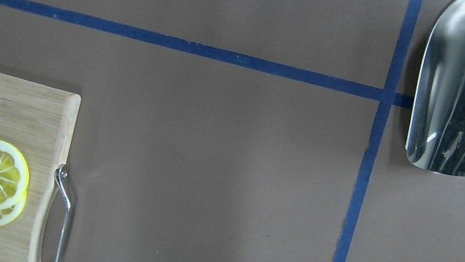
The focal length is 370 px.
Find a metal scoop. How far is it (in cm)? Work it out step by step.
Location: (453, 92)
Endpoints: (449, 4), (449, 174)
Size in pixels = 174 - 4 = 170 px
True size ≈ 12.9 cm
Depth = focal length * true size / size in pixels = 370 * 12.9 / 170 = 28.1 cm
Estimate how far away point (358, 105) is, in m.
0.31
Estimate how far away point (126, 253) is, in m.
0.33
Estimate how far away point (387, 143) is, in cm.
30.7
